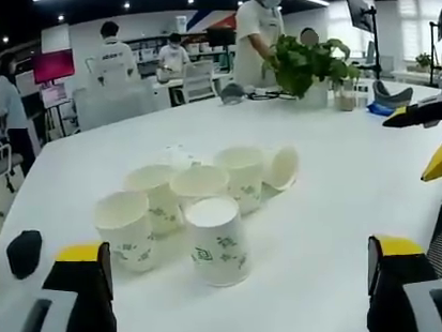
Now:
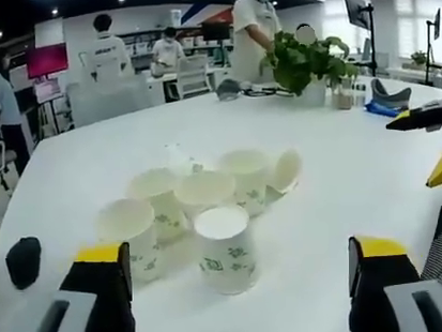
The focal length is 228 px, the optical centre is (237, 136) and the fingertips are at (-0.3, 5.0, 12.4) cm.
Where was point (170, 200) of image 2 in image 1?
[166, 194]
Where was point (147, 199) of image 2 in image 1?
[143, 191]
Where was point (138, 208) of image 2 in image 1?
[133, 199]
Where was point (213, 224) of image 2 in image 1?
[204, 213]
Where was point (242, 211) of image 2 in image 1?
[233, 202]
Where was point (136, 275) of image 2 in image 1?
[128, 267]
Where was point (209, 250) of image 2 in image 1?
[200, 240]
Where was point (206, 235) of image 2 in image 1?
[196, 224]
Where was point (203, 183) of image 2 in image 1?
[198, 176]
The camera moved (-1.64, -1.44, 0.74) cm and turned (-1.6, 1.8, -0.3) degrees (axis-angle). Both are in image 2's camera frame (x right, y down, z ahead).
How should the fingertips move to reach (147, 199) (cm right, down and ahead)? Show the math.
Same point in image 1: (143, 191)
Lens distortion: large, but it mostly cancels out here
With the camera's turn undone = (143, 191) rotated by (1.6, -1.8, 0.3) degrees = (135, 184)
Shift in y = 184 - 199 = -15 px
Pixels from centre = 184 - 136 = 48 px
Depth = (focal length * move down - pixels from centre * move ahead) / shift = (228 * (-1.44) - 48 * 0.74) / (-15) = (-328.32 - 35.52) / (-15) = -363.84 / (-15) = 24.3 cm
Right of the camera ≈ -10.6 cm
Down from the camera ≈ 7.3 cm
Offset = (right, down, depth) - fingertips = (-10.6, 7.3, 24.3) - (-0.3, 5.0, 12.4) = (-10.3, 2.3, 11.9) cm
If I closed now, would that point be between the fingertips? no
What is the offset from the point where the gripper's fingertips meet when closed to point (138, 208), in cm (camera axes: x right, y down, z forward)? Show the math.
Same point in image 1: (133, 199)
Lens distortion: too large to triangulate
Depth by eye ≈ 22.7 cm
Right of the camera ≈ -11.1 cm
Down from the camera ≈ 8.0 cm
Offset = (right, down, depth) - fingertips = (-11.1, 8.0, 22.7) - (-0.3, 5.0, 12.4) = (-10.8, 3.0, 10.3) cm
If I closed now, would that point be between the fingertips? no
